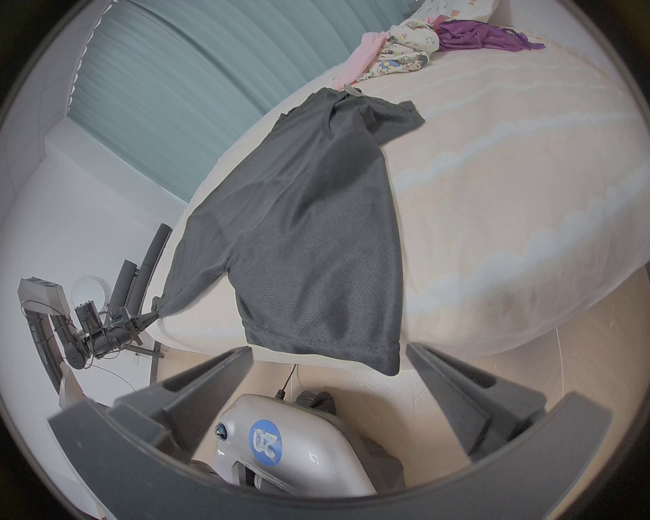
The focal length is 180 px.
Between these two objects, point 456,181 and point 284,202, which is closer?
point 456,181

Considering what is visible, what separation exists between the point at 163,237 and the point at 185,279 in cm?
233.6

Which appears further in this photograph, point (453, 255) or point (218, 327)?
point (218, 327)

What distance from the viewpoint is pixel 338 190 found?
12.9 cm

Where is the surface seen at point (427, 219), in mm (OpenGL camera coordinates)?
(57, 23, -88)

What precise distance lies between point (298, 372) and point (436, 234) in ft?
2.040

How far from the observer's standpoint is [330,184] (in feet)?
0.442

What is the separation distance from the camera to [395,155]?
11.9 cm

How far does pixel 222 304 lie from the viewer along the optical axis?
0.574 ft

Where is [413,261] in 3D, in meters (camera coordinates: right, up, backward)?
(0.046, -0.001, -0.085)

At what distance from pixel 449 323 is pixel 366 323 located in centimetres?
4.6

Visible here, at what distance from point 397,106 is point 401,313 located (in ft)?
0.676

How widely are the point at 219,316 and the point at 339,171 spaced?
189 mm

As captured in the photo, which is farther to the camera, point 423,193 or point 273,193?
point 273,193

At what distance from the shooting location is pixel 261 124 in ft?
2.298

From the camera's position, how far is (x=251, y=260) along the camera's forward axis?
0.510 feet

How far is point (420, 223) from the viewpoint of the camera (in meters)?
0.090

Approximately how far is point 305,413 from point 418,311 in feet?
1.143

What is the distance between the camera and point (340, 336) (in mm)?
92

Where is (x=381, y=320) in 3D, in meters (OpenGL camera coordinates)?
(0.029, -0.031, -0.085)

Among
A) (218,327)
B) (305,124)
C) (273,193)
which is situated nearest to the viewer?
(218,327)

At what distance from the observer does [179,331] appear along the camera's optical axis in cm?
24.5

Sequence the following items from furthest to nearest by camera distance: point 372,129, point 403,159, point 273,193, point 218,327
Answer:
point 273,193 > point 218,327 > point 372,129 > point 403,159
